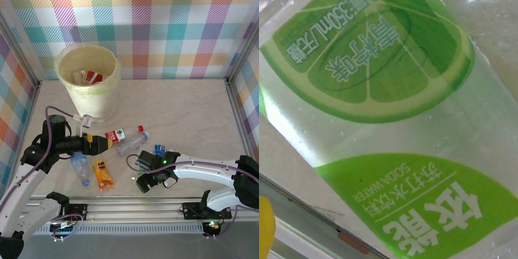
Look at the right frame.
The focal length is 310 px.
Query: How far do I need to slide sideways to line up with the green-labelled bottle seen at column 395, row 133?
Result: left: 0.6 centimetres
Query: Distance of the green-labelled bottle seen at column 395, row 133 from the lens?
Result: ~7.3 centimetres
